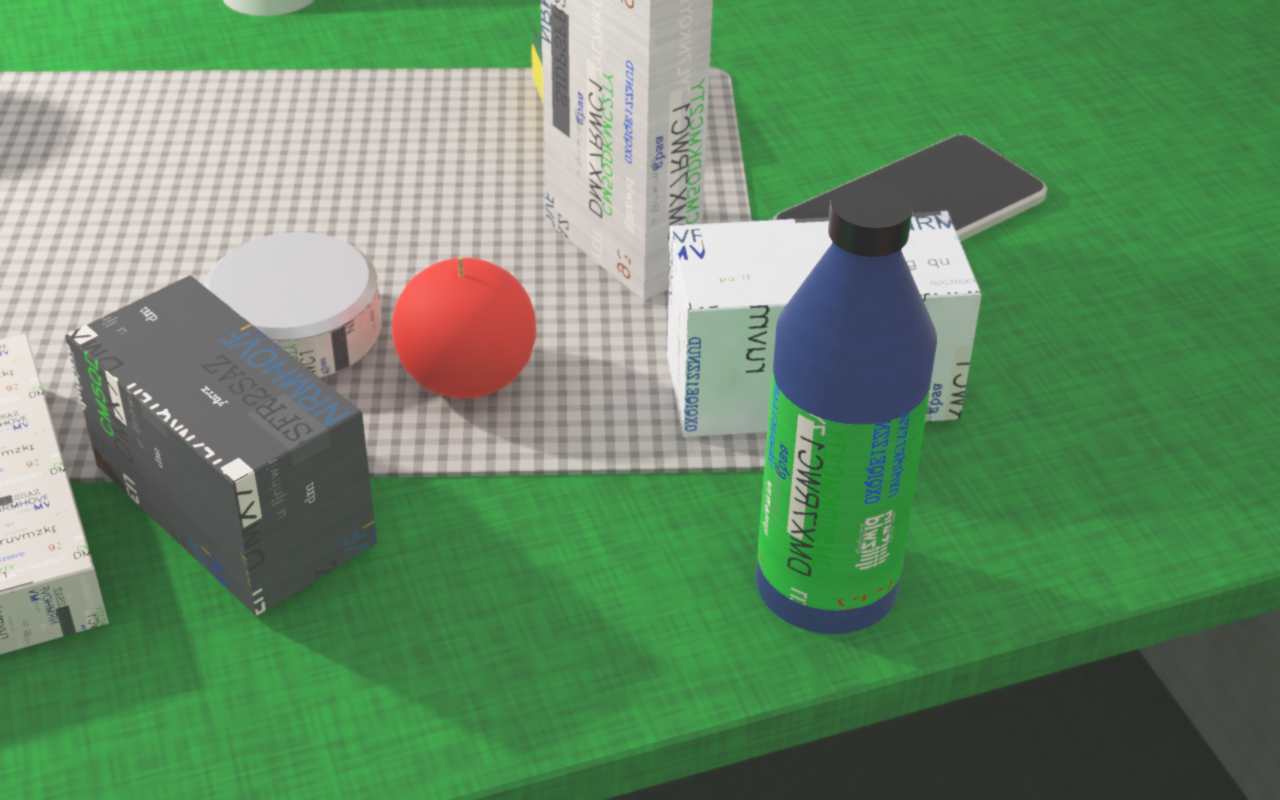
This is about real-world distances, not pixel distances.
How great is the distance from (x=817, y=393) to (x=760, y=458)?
6.43 inches

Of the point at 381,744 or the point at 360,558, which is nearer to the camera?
the point at 381,744

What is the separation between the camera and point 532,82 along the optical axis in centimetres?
110.4

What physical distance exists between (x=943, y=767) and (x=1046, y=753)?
0.09 metres

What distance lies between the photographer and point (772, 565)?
77.2cm

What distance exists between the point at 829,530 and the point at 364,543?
208mm

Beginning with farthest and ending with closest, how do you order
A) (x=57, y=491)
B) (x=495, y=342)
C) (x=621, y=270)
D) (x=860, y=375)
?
(x=621, y=270) → (x=495, y=342) → (x=57, y=491) → (x=860, y=375)

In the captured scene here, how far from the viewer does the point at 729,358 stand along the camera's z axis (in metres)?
0.84

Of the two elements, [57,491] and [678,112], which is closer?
[57,491]

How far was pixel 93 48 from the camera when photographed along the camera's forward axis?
3.712 ft

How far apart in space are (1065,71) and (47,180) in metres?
0.60

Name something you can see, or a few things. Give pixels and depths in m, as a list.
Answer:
- bottle (846, 421): 0.700 m

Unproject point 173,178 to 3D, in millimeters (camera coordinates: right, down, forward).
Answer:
(-259, -123, 1022)

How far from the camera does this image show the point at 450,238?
98.4 cm

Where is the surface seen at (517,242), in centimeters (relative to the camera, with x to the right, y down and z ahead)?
(-6.5, -8.4, 98.2)

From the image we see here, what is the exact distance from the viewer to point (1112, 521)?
0.83m

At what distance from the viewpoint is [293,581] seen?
0.78m

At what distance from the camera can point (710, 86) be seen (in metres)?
1.10
